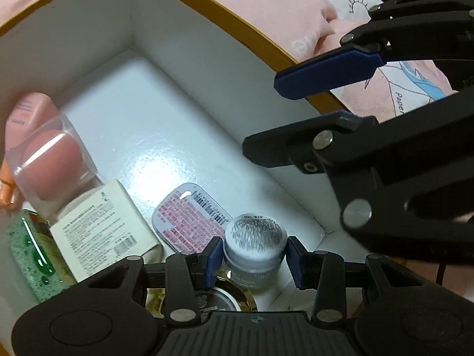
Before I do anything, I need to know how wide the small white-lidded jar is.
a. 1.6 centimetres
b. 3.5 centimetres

b

